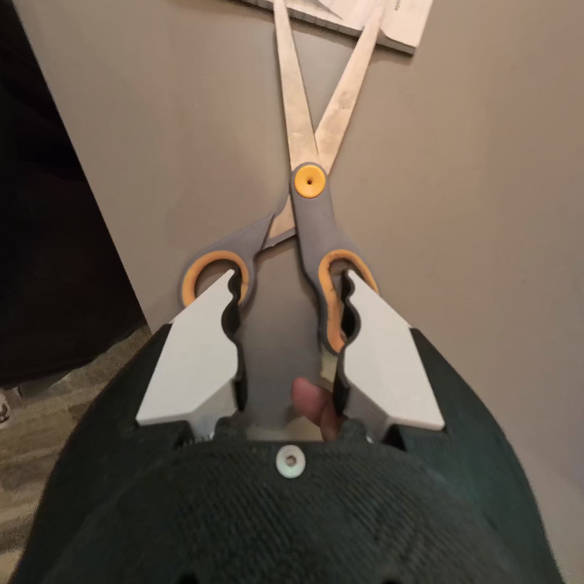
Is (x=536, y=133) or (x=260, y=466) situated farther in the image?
(x=536, y=133)

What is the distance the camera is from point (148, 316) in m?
0.16

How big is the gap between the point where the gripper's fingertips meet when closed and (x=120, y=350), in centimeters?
129.0

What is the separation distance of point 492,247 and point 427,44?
0.12 m

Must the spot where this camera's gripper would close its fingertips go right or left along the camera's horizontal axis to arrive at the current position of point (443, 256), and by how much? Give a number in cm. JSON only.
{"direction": "right", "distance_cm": 9.5}

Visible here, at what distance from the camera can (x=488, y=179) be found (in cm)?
14.7

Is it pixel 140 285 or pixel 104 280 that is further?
pixel 104 280

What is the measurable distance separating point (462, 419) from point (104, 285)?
23.3cm

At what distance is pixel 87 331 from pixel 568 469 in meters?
0.38

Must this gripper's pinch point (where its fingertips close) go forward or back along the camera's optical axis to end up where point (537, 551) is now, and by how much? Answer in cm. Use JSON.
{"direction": "back", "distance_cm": 11.0}

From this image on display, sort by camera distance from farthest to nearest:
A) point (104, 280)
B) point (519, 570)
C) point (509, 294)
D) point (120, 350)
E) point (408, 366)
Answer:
point (120, 350), point (104, 280), point (509, 294), point (408, 366), point (519, 570)

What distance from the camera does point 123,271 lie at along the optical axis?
19.5 cm

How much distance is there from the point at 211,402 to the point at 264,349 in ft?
0.32

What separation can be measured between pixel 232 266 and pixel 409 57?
15.3 centimetres

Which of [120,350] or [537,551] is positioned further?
[120,350]

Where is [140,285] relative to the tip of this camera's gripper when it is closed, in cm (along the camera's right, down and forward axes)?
(-9.5, 1.0, 0.1)

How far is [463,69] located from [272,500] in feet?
0.69

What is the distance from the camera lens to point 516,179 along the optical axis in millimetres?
147

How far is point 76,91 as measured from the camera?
0.445 feet

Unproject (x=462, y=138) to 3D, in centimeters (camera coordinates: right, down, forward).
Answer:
(9.9, -8.9, 14.3)

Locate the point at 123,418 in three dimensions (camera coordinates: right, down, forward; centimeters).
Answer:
(-4.2, 3.1, 6.1)

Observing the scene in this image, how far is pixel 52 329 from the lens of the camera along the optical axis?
0.17 m

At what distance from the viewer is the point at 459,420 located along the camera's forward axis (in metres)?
0.06

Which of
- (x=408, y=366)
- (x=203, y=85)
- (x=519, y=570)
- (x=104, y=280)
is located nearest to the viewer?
(x=519, y=570)

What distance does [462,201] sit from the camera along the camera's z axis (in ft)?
0.49

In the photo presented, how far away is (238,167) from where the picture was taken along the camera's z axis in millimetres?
144

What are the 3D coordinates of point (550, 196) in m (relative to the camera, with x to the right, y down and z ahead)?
(0.157, -0.058, 0.149)
